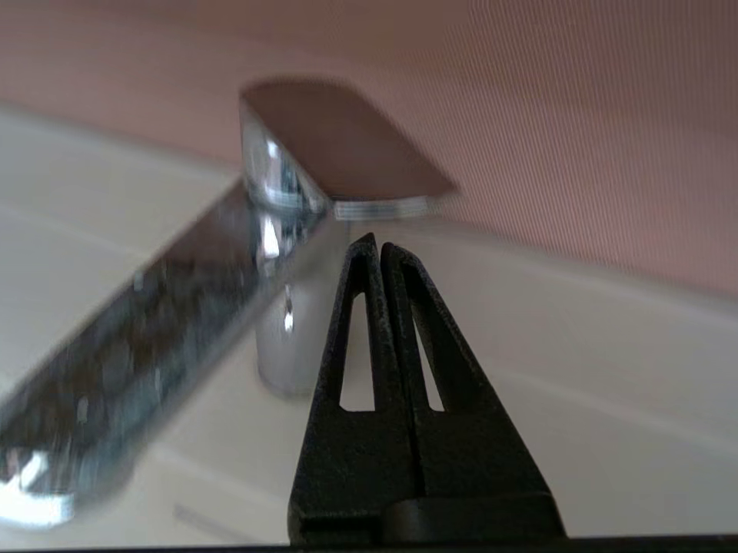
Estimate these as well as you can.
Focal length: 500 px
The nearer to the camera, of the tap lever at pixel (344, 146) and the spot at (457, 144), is the tap lever at pixel (344, 146).
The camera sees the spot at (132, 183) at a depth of 30.1 cm.
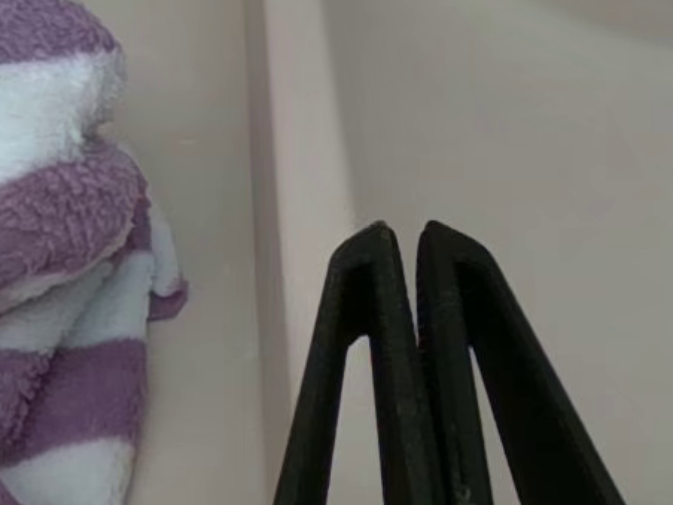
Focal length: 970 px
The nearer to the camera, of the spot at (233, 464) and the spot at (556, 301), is the spot at (233, 464).
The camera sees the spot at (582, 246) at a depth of 35.6 cm.
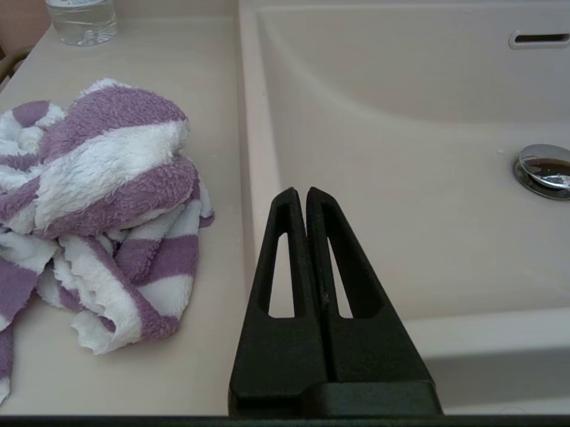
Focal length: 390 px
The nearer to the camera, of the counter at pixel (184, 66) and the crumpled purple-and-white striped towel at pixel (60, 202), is the crumpled purple-and-white striped towel.
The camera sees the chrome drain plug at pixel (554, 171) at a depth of 39.6 cm.
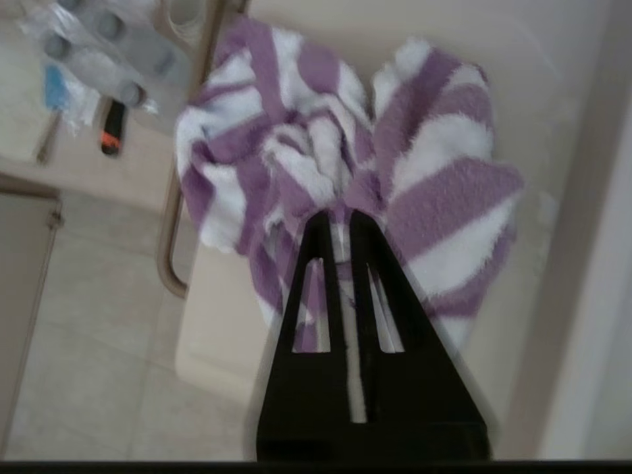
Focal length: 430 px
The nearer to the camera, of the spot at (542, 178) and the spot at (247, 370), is the spot at (542, 178).
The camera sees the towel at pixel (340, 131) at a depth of 22.6 cm.
